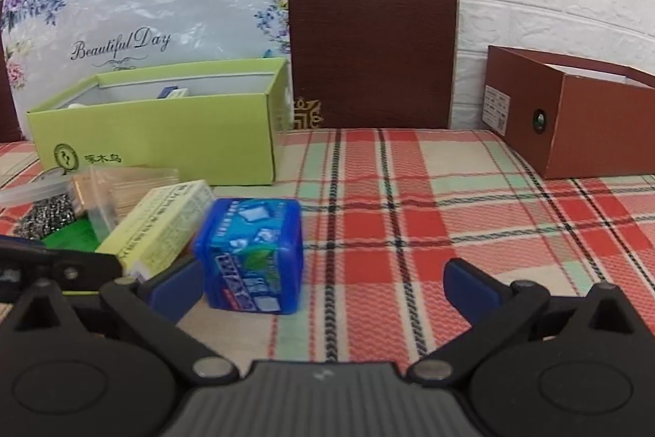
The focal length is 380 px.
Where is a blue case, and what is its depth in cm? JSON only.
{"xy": [246, 245], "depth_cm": 19.4}
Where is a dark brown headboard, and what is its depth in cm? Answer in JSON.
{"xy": [372, 8], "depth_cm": 42.4}
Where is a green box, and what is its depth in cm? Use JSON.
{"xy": [221, 134], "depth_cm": 32.1}
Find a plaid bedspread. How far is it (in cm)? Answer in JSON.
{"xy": [392, 204], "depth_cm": 31.8}
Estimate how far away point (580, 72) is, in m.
0.46
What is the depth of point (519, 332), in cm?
6.7
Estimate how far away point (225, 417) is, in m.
0.04
